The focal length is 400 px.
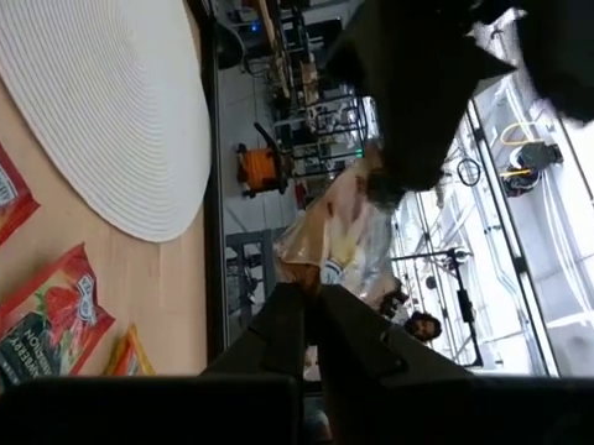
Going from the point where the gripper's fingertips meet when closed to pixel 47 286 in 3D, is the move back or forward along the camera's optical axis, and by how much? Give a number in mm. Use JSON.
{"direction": "forward", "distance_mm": 80}

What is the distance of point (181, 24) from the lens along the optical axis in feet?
1.593

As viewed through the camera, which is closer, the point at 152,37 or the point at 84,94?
the point at 84,94

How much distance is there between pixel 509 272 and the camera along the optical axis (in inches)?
145.99

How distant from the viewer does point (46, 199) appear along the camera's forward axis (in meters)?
0.212

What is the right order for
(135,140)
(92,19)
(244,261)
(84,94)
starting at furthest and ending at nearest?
(244,261), (135,140), (92,19), (84,94)

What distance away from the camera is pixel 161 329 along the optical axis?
1.065ft

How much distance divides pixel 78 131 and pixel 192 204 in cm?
18.9

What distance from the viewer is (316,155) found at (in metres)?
4.820

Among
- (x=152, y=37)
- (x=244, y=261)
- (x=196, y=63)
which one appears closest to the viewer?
(x=152, y=37)

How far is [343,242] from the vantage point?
110mm

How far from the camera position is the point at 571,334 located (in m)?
3.326

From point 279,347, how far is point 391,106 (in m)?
0.086

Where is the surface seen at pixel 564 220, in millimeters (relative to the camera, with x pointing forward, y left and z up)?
(3439, -2211, 15)

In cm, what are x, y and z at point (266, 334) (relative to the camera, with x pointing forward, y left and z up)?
(7.1, 0.6, -2.0)

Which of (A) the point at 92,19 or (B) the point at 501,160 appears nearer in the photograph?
(A) the point at 92,19

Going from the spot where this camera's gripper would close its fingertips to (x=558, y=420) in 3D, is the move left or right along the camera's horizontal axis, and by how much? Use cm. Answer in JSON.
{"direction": "right", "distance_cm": 2.1}

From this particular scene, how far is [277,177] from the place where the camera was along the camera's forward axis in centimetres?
411.4

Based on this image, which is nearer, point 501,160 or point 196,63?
point 196,63

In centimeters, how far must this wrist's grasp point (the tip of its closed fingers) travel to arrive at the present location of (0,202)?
15.3

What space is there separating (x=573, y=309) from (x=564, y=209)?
0.816 metres

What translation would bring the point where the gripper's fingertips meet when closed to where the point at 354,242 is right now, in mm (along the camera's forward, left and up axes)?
(2, -13, 13)

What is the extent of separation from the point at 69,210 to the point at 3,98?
2.76 inches

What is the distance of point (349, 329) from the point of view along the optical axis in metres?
0.074

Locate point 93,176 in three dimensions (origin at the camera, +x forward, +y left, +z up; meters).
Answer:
(0.257, 0.137, 0.031)

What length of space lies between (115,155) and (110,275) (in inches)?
3.55

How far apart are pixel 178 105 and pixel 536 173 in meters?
3.949
